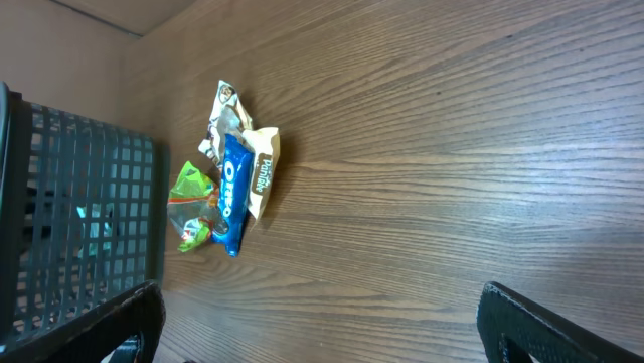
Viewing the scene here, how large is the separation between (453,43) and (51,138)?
63.3 cm

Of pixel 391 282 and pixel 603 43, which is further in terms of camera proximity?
pixel 391 282

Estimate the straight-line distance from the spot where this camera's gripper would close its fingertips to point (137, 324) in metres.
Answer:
0.05

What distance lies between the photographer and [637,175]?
25.8cm

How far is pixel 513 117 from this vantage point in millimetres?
314

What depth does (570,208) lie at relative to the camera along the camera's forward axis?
0.28 meters

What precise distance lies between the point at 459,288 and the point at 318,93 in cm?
30.9

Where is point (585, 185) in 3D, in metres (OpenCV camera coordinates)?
(0.229, 0.005, 0.277)

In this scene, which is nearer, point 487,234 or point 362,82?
point 487,234

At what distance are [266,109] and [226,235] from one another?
0.21 metres

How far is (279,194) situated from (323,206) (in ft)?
0.29

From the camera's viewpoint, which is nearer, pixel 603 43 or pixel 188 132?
pixel 603 43

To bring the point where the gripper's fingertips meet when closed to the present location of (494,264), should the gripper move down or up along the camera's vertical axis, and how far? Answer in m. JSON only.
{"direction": "down", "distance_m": 0.048}

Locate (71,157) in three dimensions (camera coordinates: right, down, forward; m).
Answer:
(-0.435, -0.039, 0.569)

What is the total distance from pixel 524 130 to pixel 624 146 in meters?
0.07

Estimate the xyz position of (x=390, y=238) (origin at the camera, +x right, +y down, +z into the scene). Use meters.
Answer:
(0.085, 0.069, 0.384)

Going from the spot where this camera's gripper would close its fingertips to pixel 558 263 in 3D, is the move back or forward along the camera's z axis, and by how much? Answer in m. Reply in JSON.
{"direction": "forward", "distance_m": 0.190}

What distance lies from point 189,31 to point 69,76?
41.1 centimetres

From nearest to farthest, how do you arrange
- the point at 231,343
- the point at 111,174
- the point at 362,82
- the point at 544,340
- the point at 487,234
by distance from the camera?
the point at 544,340 < the point at 487,234 < the point at 362,82 < the point at 231,343 < the point at 111,174

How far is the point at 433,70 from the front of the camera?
0.37m

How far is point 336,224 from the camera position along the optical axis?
433 mm

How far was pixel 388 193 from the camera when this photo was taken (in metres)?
0.39

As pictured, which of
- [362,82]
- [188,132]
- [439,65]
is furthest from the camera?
[188,132]

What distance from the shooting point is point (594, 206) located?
0.894 feet

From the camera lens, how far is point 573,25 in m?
0.29

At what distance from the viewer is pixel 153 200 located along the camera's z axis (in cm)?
68.6

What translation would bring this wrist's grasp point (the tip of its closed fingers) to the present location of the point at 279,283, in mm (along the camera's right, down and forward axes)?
(-59, 121, 394)
